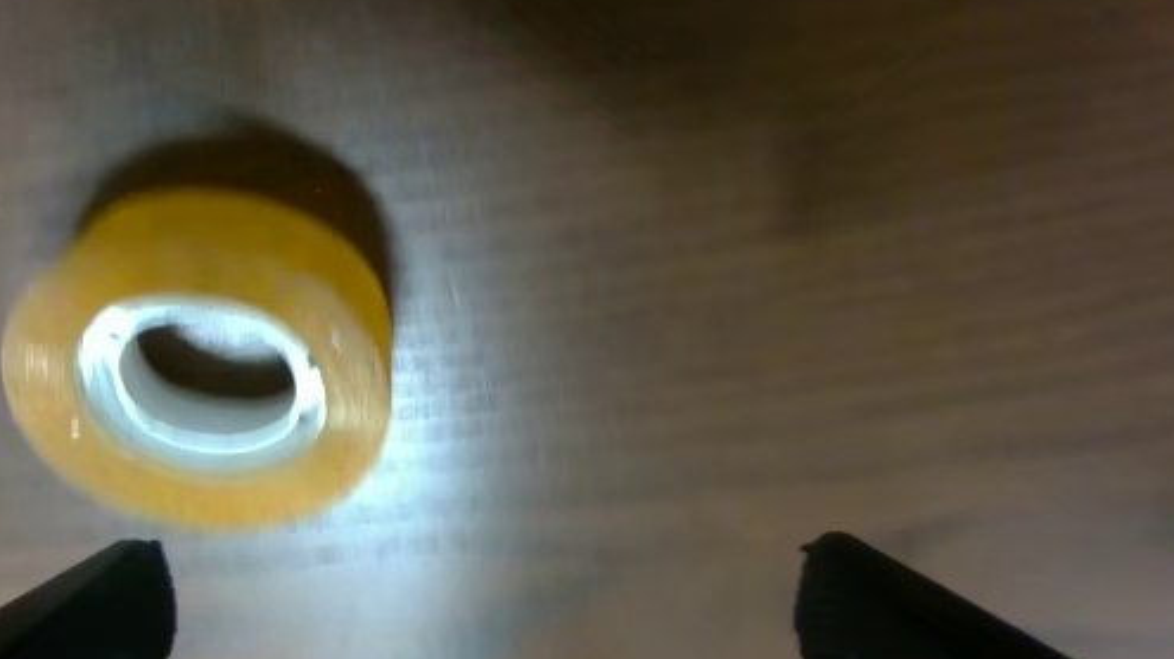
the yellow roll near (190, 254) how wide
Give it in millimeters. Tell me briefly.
Approximately 58 mm.
